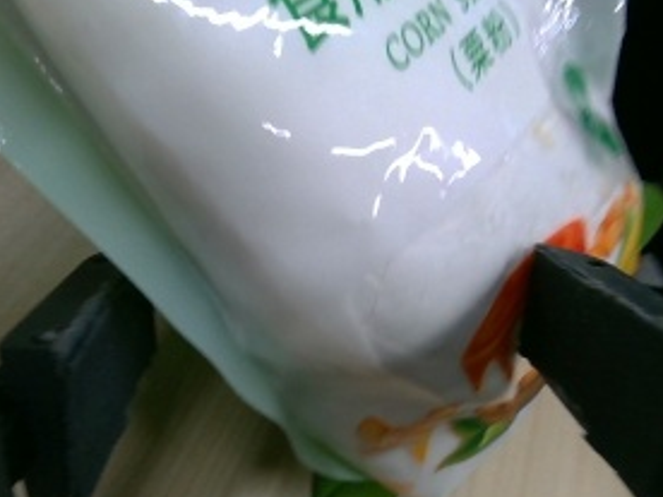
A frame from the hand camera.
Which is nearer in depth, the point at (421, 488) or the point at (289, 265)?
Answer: The point at (289, 265)
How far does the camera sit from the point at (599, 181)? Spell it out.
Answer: Ten centimetres
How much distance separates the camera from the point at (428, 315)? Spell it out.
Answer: Eight centimetres
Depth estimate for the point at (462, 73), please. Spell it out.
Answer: Eight centimetres
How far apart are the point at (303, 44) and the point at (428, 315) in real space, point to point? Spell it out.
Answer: Four centimetres
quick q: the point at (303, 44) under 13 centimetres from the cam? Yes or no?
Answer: Yes
